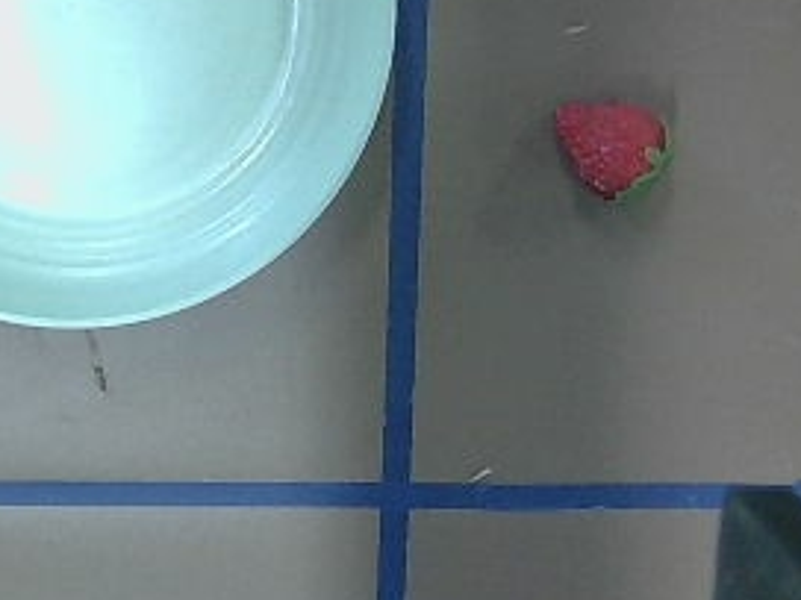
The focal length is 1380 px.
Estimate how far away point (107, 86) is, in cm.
43.5
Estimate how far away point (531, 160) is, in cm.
44.5
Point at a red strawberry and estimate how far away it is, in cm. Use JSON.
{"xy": [614, 145], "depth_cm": 41.5}
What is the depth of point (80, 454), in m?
0.48
